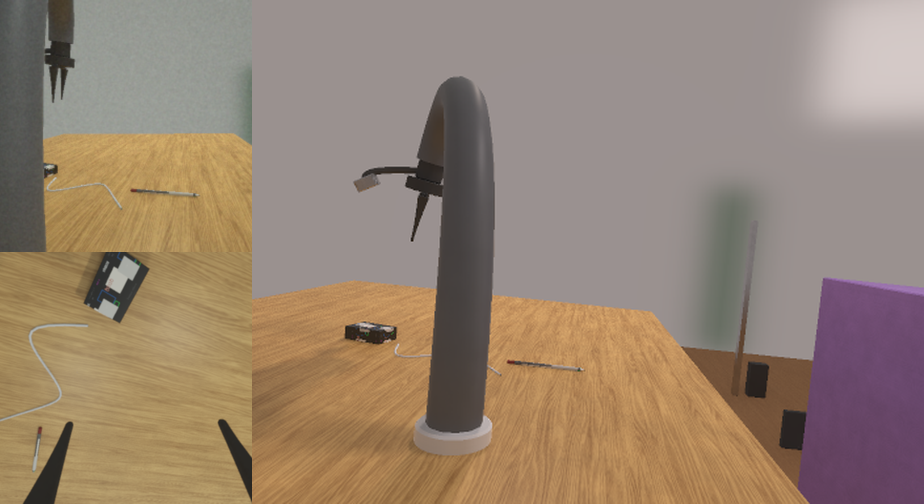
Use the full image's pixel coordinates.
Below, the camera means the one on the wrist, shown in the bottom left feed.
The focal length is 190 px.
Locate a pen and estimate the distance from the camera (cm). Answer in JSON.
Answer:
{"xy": [36, 448], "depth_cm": 41.5}

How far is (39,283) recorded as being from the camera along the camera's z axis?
0.266m

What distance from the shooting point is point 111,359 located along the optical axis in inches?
13.16

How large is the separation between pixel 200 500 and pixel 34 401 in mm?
590

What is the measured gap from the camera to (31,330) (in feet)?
0.963

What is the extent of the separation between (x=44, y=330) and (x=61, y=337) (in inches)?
1.04

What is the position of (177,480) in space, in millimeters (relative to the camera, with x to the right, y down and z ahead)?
(148, 290, 542)

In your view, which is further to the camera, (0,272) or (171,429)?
(171,429)

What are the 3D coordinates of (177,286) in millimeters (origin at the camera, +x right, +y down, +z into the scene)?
(78, -136, 285)

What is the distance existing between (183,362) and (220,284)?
134mm

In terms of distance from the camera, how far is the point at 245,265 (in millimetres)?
280

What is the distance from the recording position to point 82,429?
409mm

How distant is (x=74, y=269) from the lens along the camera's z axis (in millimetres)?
262

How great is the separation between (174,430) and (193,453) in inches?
4.10

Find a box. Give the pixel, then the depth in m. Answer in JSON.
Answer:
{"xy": [115, 284], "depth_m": 0.252}

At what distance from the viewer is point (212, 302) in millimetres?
302

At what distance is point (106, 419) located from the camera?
402mm
